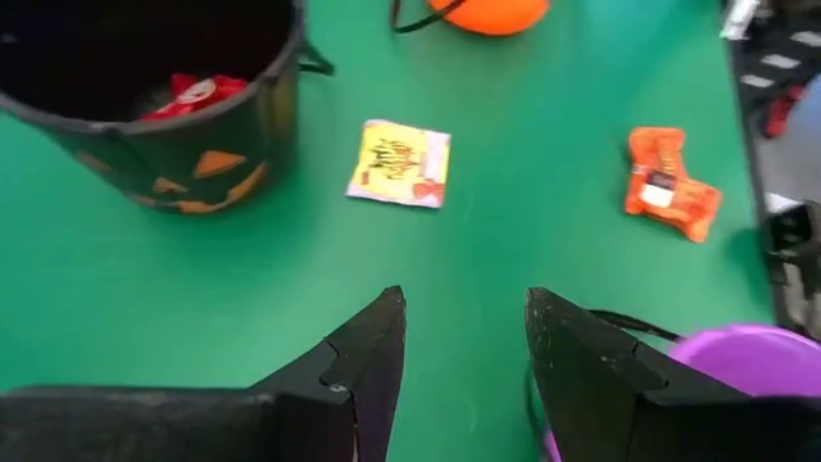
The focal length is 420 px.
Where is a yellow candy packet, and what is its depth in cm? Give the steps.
Pixel: (400, 173)
Endpoints: (360, 157), (447, 170)
Apparent size = sqrt((447 - 360)^2 + (170 - 157)^2) = 88 px
Physical size: about 8.0 cm
Distance from the camera = focal length * physical size / apparent size = 420 * 8.0 / 88 = 38.2 cm
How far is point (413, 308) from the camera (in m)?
0.325
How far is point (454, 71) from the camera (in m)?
0.437
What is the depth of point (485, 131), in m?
0.411
